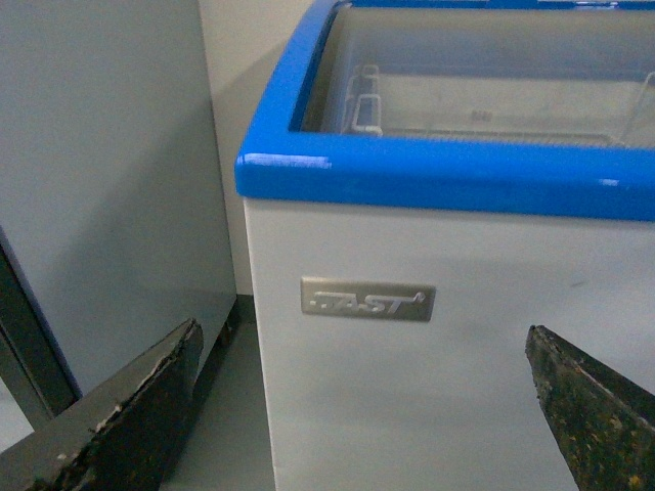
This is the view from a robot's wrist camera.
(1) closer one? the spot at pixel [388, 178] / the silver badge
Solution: spot at pixel [388, 178]
